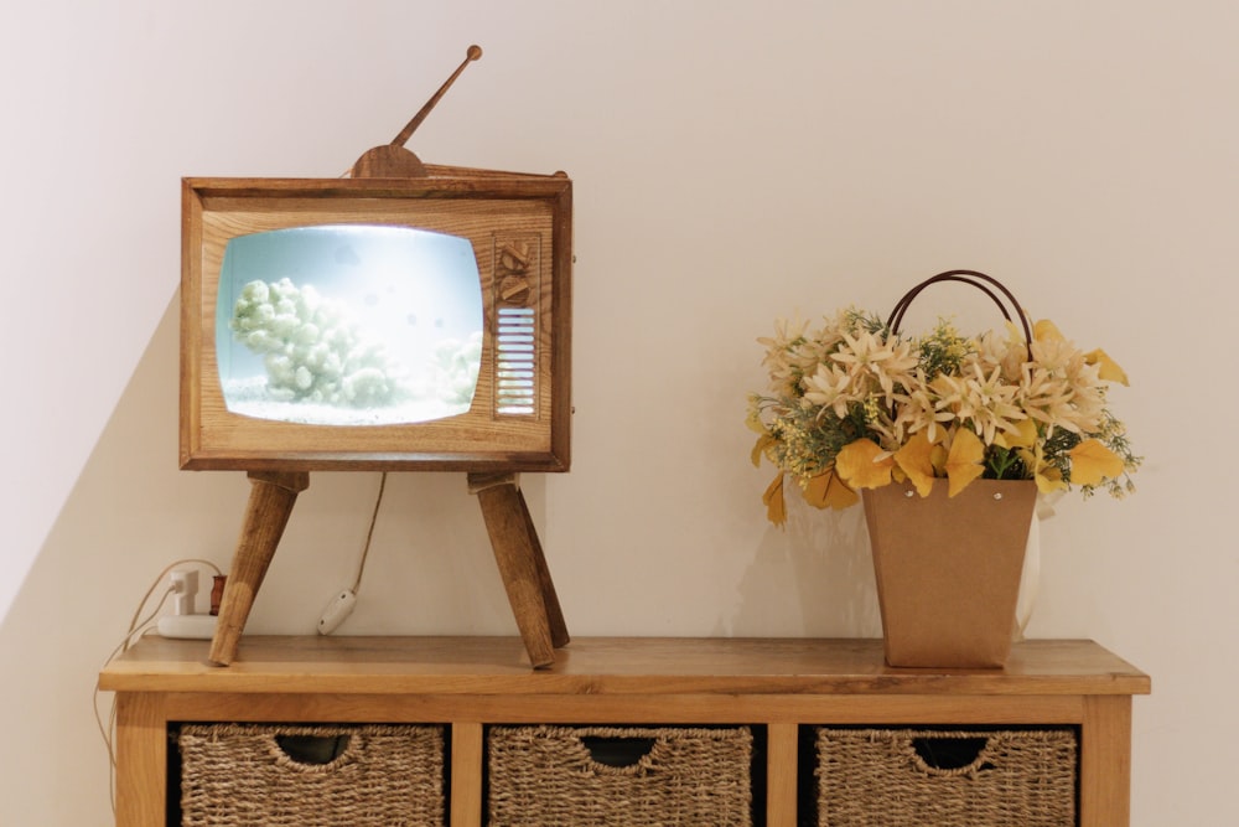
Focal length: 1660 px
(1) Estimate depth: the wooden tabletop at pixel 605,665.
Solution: Somewhere near 169.8cm.
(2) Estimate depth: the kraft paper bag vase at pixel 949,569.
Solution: Somewhere near 167.8cm.
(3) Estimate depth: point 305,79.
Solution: Somewhere near 184.5cm.
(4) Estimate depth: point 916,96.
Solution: Somewhere near 186.1cm.
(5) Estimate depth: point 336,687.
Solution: Somewhere near 164.4cm.
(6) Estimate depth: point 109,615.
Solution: Somewhere near 184.7cm.
